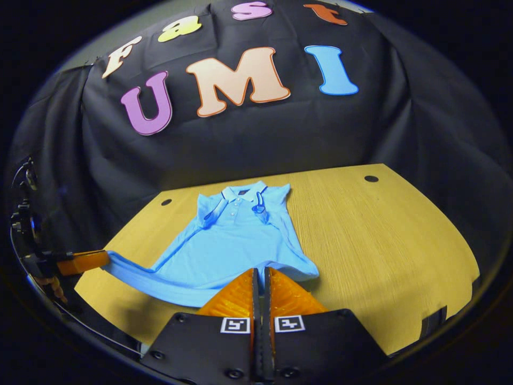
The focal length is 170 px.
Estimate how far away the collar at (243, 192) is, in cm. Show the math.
Physical size ~ 15.5 cm
Opposite edges: (223, 197), (264, 189)
Apparent size = sqrt((264 - 223)**2 + (197 - 189)**2) = 42 px
Depth = focal length * physical size / apparent size = 170 * 15.5 / 42 = 62.7 cm
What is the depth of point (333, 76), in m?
0.450
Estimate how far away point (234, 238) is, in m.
0.415
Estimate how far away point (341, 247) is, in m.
0.324
